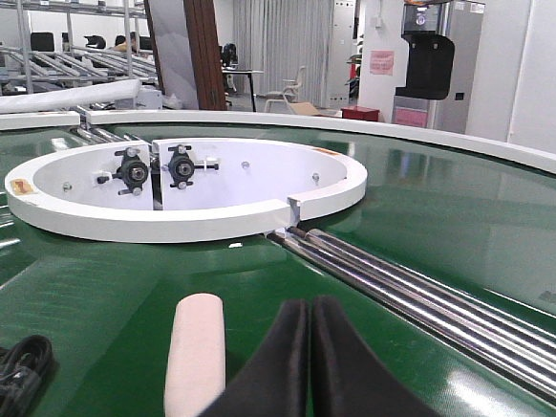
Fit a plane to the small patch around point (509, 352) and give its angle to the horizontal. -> 1°.
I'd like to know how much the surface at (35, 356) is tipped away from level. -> 35°.
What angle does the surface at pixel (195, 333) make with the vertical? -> 87°.
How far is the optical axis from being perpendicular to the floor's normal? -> 19°.
